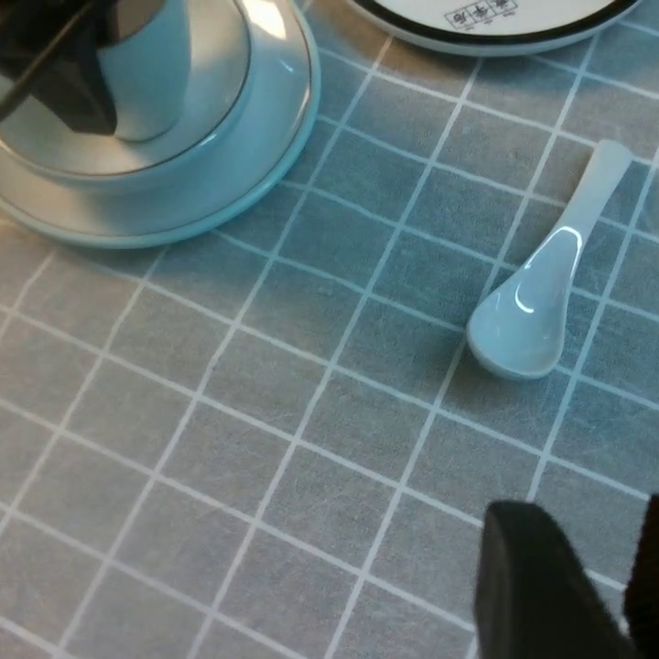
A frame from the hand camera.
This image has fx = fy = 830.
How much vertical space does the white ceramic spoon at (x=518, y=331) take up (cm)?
2.1
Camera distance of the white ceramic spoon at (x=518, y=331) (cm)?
35.0
